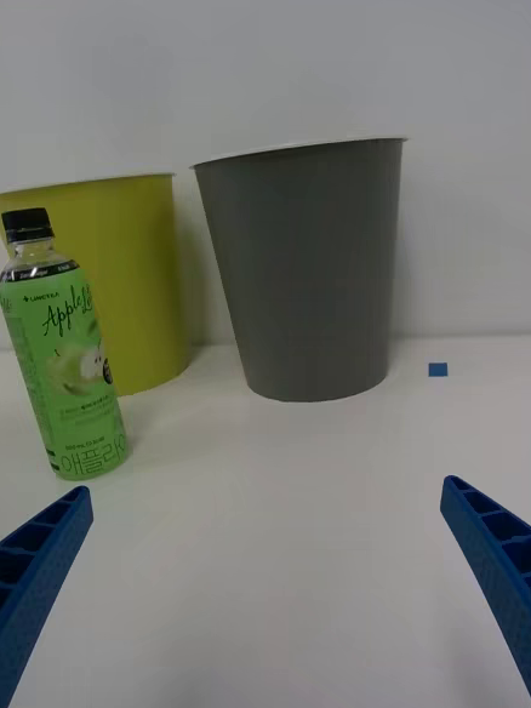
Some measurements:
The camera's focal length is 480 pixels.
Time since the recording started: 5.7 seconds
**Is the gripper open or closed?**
The gripper is open, with its two blue fingers spread wide apart.

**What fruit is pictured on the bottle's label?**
An apple

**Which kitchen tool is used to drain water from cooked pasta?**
A colander

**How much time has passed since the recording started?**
5.7 seconds have passed since the recording started.

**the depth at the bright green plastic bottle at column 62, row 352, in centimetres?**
34.3

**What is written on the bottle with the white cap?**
The bottle's cap is black, not white; its label says "Apple".

